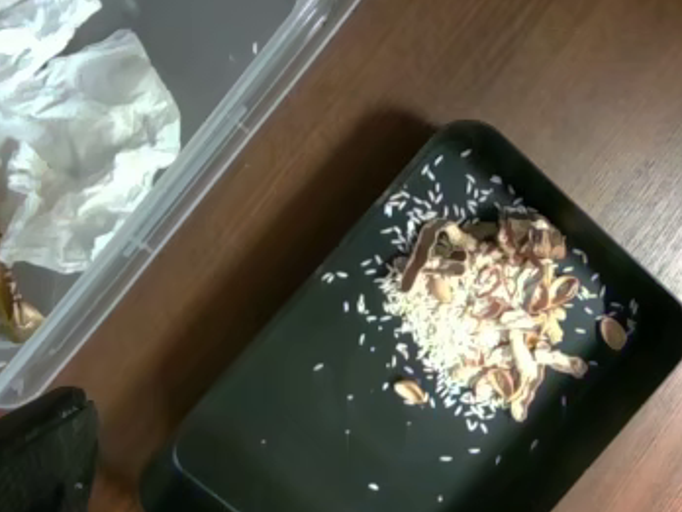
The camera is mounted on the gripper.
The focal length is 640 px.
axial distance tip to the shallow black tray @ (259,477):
193mm.
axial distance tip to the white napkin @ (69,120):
237mm.
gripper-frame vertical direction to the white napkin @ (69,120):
Down.
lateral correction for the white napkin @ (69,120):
Left.
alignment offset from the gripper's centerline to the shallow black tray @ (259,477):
Left by 80mm, then down by 233mm.
